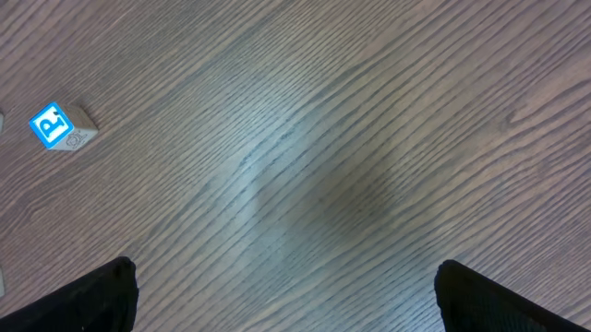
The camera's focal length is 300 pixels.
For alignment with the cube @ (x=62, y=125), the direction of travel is left.
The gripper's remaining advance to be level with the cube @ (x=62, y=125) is 0.167 meters.
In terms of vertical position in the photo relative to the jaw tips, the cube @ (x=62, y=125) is further up.
